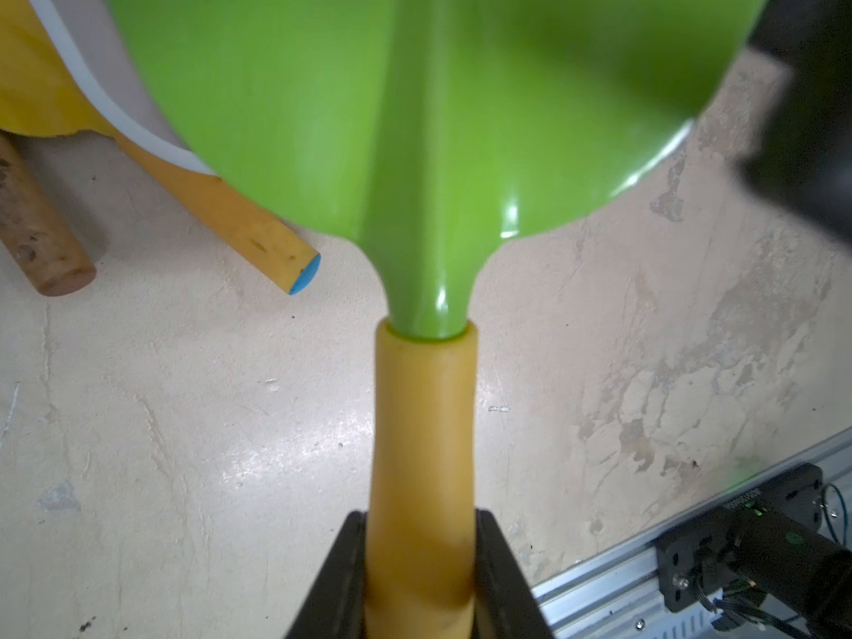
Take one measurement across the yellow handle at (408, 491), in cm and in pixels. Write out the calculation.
Real span ≈ 1.8 cm
Edge pixels: (370, 491), (473, 493)
Span in pixels = √((473 − 370)² + (493 − 491)²) = 103 px
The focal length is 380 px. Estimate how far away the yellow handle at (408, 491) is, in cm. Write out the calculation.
Distance from the camera = focal length × real span ÷ span in pixels = 380 × 1.8 ÷ 103 = 6.6 cm
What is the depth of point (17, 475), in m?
0.18
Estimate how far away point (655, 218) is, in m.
0.28
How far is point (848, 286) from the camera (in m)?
0.35
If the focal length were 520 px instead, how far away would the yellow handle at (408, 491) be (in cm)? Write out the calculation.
Distance from the camera = focal length × real span ÷ span in pixels = 520 × 1.8 ÷ 103 = 9.1 cm
